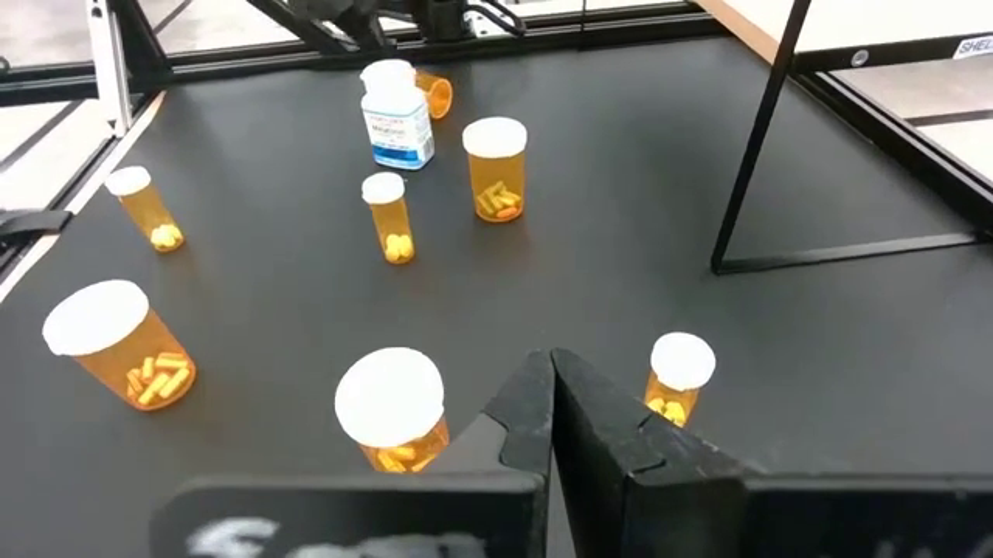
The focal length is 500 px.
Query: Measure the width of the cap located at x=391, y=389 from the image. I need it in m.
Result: About 0.046 meters, judging by the image.
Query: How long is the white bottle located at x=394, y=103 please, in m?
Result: 0.089 meters, roughly.
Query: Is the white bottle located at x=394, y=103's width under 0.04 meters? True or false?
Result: false
